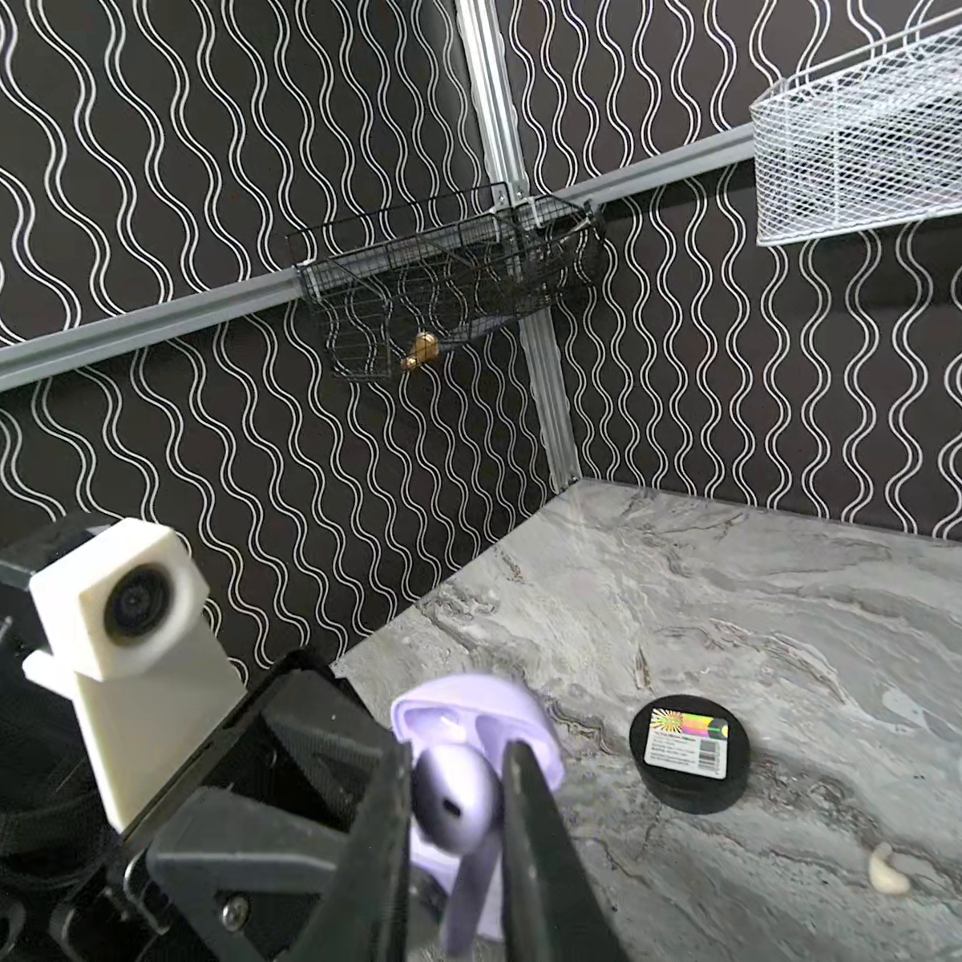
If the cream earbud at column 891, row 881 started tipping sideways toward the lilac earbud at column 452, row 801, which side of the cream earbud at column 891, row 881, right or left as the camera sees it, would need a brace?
Left.
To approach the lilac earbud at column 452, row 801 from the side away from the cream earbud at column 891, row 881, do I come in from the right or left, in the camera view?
Left.
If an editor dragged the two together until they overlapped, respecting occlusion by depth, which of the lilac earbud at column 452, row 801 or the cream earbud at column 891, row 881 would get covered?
The cream earbud.
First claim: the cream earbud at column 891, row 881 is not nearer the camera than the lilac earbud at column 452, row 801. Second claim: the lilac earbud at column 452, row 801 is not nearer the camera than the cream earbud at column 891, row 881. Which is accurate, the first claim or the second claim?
The first claim.
